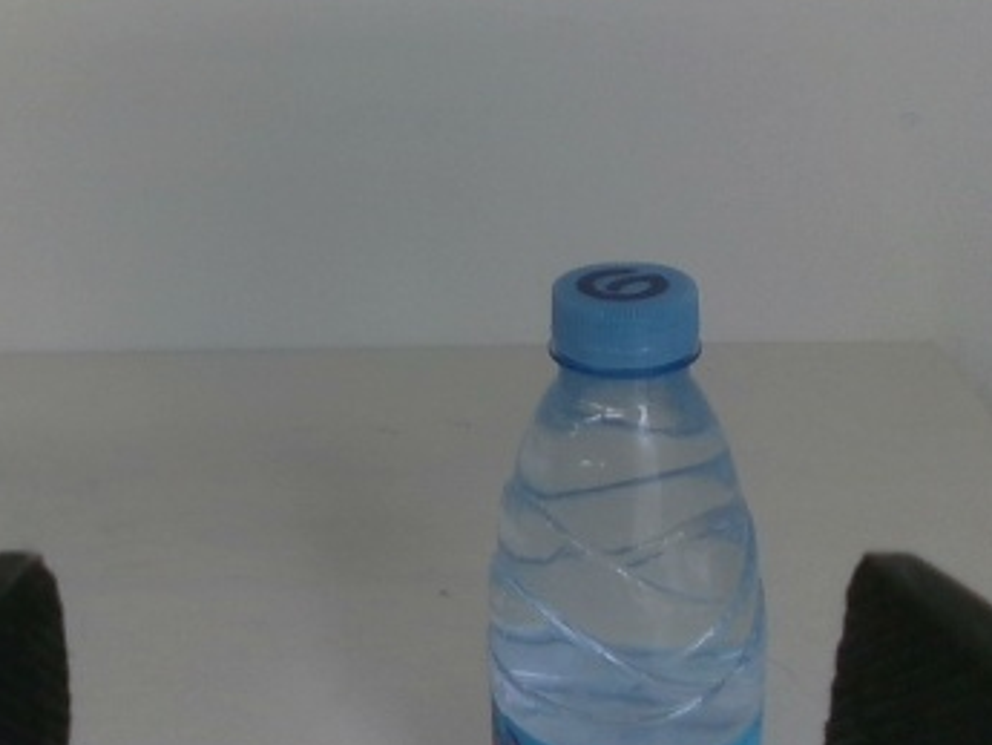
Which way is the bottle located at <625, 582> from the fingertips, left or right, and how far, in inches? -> right by 1.7 in
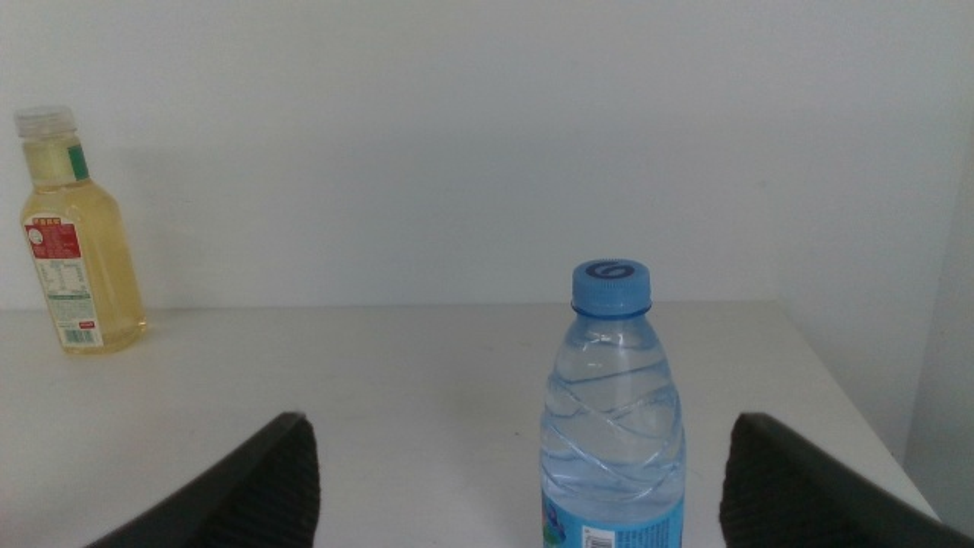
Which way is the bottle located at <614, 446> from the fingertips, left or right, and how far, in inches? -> right by 1.7 in
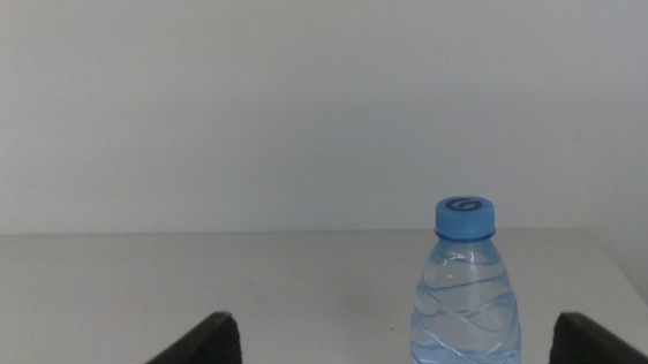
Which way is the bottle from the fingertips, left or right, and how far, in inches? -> right by 1.7 in
